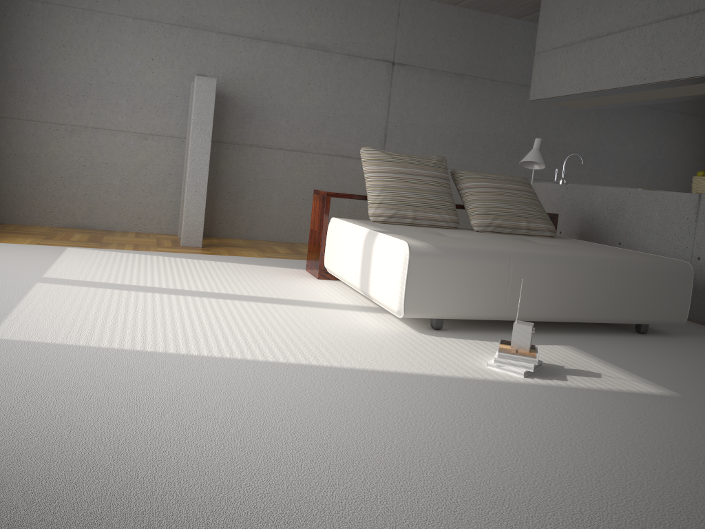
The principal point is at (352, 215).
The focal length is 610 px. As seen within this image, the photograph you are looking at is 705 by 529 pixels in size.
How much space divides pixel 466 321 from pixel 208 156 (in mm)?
3224

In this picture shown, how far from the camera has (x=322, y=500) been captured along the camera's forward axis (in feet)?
5.27

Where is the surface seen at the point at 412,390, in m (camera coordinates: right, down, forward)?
(0.25, 0.73, 2.53)

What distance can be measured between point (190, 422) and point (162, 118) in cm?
528

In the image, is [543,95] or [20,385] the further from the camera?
[543,95]

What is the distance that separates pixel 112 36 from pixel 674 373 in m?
6.03

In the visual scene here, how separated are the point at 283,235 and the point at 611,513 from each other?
5.83 meters

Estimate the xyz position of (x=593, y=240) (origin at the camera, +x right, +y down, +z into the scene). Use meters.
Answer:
(2.36, 0.24, 5.96)

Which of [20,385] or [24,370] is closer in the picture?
[20,385]

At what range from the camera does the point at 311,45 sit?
718 cm

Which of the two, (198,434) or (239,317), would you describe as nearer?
(198,434)

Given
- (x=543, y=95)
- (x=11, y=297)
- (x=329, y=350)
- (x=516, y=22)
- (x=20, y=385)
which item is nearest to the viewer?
(x=20, y=385)

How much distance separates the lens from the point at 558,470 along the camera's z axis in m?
1.93

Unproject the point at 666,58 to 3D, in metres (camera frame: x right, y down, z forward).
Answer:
(2.73, -1.37, 5.28)

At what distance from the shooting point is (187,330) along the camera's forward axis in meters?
3.08

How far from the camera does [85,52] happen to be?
642 centimetres

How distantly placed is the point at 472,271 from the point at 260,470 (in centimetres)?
212

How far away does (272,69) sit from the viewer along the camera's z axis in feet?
23.2

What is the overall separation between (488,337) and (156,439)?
88.1 inches

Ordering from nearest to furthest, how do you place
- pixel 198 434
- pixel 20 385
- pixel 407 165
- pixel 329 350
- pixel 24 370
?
pixel 198 434 → pixel 20 385 → pixel 24 370 → pixel 329 350 → pixel 407 165

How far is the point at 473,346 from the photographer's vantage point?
3.34 meters

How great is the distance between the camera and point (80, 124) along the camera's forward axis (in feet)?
21.2

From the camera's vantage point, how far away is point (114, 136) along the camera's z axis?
659cm
